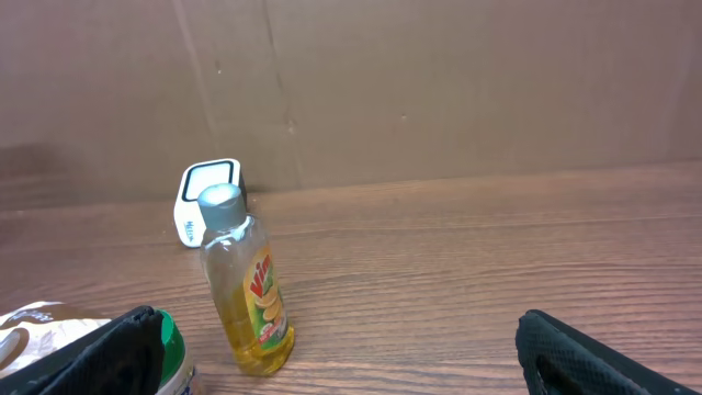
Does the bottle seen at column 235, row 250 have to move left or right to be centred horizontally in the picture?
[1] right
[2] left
1
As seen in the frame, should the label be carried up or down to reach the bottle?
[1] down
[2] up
2
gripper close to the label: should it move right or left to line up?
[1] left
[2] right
1
